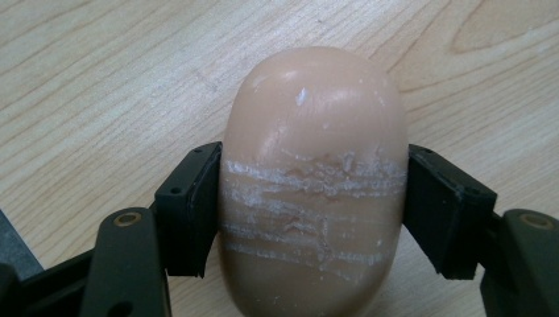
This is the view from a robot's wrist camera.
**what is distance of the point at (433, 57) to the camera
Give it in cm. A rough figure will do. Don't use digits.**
Ten centimetres

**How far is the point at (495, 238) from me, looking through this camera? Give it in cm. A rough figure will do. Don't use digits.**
Six centimetres

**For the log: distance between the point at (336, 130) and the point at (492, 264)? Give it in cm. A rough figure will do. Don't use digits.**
Five centimetres

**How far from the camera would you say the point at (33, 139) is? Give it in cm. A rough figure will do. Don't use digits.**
Eleven centimetres

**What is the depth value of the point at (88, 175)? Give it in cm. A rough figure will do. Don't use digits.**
Eleven centimetres

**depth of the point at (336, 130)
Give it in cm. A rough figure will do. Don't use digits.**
Seven centimetres

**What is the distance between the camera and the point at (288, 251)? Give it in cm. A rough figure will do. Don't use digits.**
Seven centimetres

